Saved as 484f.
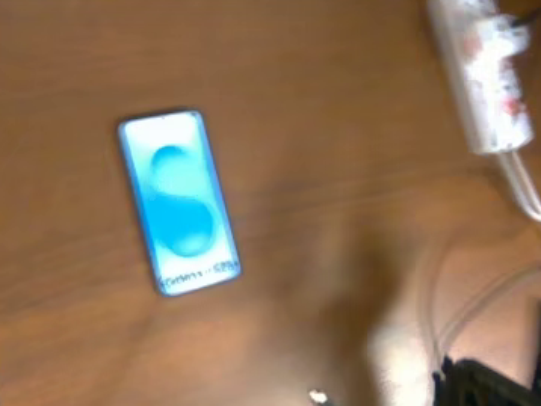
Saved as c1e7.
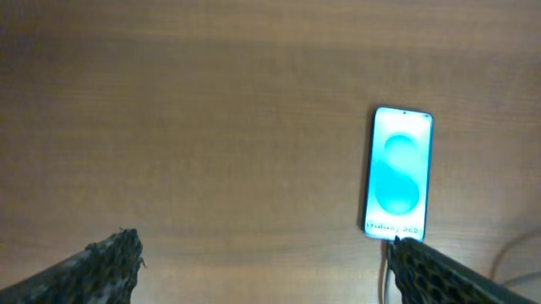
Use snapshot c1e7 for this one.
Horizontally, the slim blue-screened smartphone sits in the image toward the right.
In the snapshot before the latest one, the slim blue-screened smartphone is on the left.
